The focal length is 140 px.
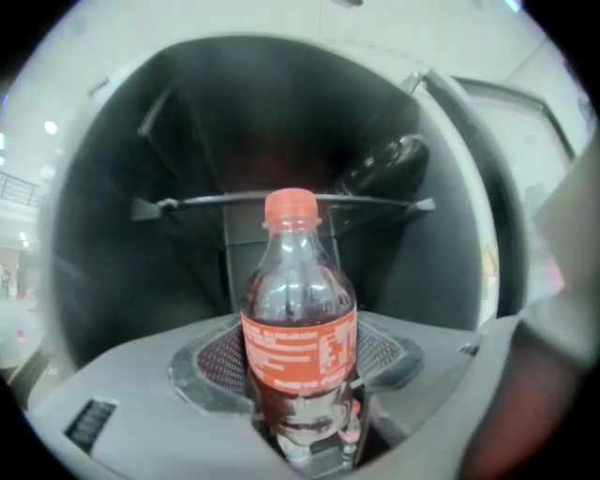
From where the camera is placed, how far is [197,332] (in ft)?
0.21

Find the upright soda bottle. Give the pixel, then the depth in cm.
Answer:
[301, 308], 7.1 cm

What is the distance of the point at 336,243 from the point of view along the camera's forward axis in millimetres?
374

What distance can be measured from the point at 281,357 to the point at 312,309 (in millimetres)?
33

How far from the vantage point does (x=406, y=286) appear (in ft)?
0.68

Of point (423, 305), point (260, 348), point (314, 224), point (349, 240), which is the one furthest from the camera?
point (349, 240)

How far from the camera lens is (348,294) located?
0.08m

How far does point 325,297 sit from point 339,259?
0.31 metres

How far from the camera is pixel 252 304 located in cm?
8.2

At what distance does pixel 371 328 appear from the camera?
7.5 cm

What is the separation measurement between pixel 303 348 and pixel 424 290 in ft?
0.74

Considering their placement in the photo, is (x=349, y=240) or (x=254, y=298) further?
(x=349, y=240)

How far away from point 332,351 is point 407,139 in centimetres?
26.5

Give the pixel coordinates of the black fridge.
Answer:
(187,151)

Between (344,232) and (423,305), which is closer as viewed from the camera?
(423,305)

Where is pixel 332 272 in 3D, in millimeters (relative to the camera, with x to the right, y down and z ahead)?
(20, 21, 88)

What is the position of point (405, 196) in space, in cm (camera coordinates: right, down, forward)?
(16.8, -7.1, 19.1)

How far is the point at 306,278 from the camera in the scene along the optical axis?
0.08 meters

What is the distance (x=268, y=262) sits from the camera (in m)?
0.09
